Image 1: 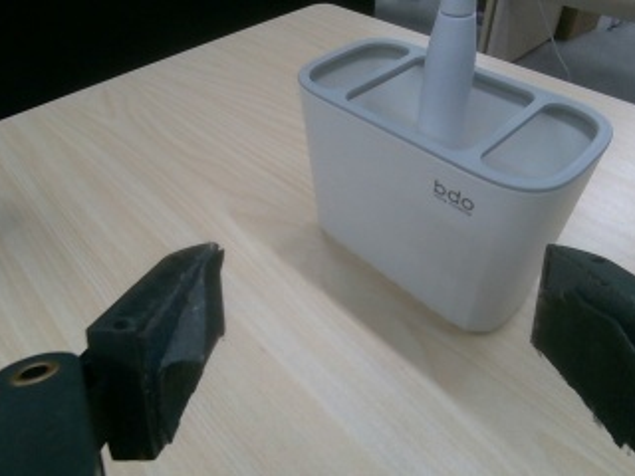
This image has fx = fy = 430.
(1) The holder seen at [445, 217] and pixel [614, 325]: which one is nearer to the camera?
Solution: Pixel [614, 325] is closer.
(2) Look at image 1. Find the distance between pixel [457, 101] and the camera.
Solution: About 20 cm.
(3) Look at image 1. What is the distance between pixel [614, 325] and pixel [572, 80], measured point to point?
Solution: Roughly 197 cm in a straight line.
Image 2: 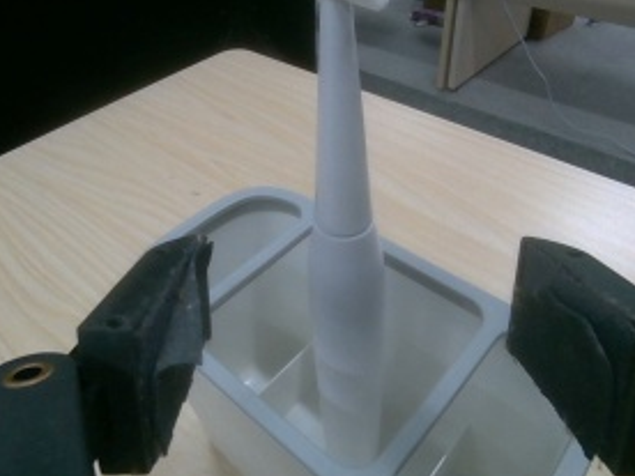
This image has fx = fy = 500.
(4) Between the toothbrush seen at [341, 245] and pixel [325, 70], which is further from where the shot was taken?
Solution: Looks like the toothbrush seen at [341, 245].
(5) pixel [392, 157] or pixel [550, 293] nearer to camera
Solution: Pixel [550, 293] is closest.
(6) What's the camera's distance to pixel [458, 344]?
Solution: Looks like 17 cm.
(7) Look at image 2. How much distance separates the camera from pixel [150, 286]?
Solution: About 8 cm from the camera.
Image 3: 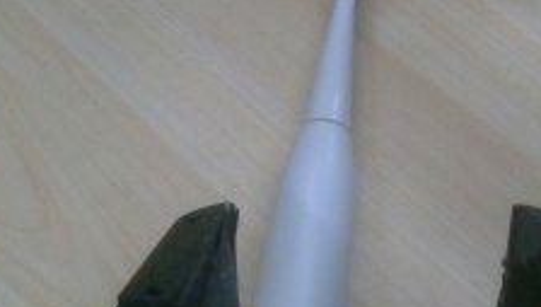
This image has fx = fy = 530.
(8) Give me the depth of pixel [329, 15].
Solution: About 21 cm from the camera.
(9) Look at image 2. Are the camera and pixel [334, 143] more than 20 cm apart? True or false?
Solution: false
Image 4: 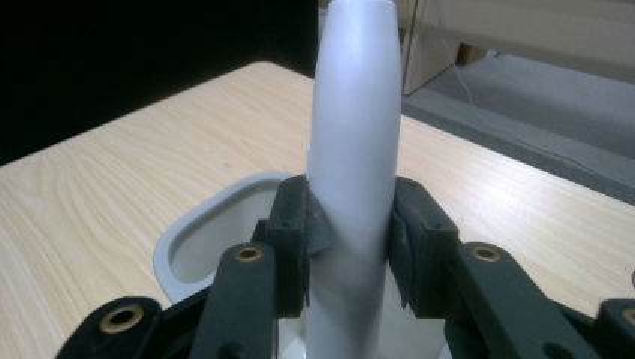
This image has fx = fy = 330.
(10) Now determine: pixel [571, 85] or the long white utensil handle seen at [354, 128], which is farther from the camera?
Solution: Pixel [571, 85] is the more distant one.
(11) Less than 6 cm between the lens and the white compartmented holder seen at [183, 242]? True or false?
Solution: false
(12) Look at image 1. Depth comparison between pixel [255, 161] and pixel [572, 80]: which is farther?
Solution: Pixel [572, 80] is further.
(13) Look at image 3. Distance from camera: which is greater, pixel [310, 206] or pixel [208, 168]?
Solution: It would be pixel [208, 168].
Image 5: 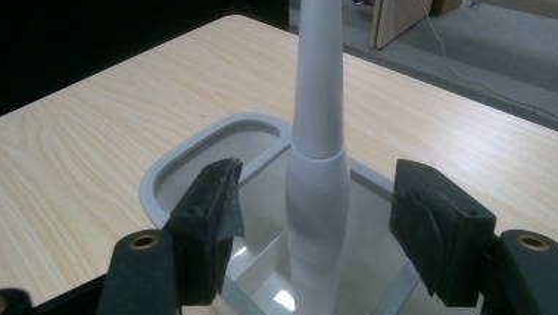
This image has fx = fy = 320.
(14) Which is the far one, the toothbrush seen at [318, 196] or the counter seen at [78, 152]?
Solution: That's the counter.
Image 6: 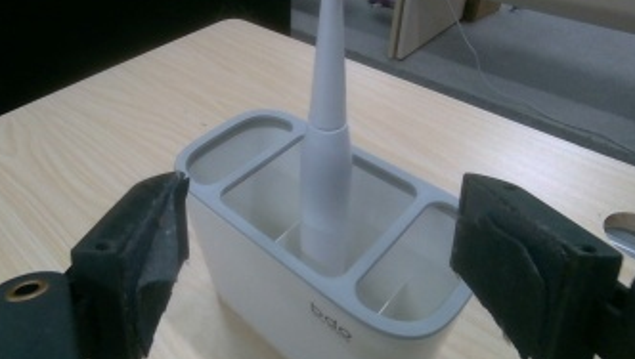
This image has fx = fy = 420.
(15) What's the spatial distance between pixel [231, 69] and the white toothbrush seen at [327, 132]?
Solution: I get 36 cm.
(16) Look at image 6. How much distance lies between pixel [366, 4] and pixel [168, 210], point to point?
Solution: Around 236 cm.
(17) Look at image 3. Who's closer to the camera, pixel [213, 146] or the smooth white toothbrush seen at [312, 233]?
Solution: The smooth white toothbrush seen at [312, 233] is closer to the camera.
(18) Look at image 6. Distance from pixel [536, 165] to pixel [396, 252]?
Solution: About 26 cm.
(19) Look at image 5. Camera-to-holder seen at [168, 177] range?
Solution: That's 15 cm.
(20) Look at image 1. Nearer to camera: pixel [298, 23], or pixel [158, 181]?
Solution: Pixel [158, 181] is nearer the lens.
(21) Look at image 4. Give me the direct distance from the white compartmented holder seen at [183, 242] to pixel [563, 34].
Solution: Straight line: 150 cm.
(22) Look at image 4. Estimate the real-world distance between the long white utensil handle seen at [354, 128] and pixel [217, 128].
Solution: 34 cm or so.
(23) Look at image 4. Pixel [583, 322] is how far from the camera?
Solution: 6 cm.
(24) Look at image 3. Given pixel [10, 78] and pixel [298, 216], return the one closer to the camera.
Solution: The closer one is pixel [298, 216].
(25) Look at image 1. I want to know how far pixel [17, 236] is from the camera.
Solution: Approximately 33 cm.
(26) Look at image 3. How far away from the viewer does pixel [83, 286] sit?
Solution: Roughly 17 cm from the viewpoint.
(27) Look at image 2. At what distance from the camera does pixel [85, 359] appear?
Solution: Somewhere near 6 cm.
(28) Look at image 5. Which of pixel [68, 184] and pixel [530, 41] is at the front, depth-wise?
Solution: It looks like pixel [68, 184] is nearer.
